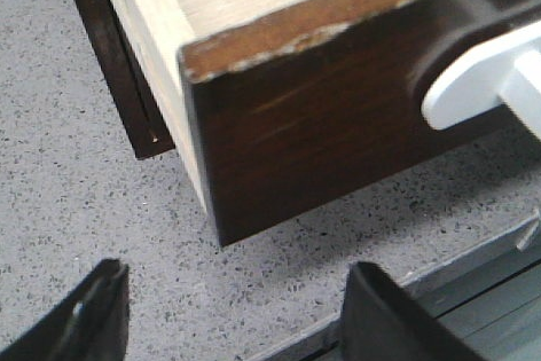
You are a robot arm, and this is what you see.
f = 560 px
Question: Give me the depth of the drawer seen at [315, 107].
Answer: About 11.9 centimetres.

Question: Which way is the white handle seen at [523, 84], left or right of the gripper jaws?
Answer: Right!

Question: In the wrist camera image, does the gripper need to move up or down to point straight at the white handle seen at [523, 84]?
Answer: Up, in the image.

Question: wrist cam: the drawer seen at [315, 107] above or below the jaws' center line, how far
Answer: Moving 3.6 centimetres up aligns it.

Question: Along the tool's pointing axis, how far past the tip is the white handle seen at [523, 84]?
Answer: 3.2 centimetres along the approach axis.

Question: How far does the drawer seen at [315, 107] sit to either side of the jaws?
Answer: About 1.8 centimetres to the right, I think.

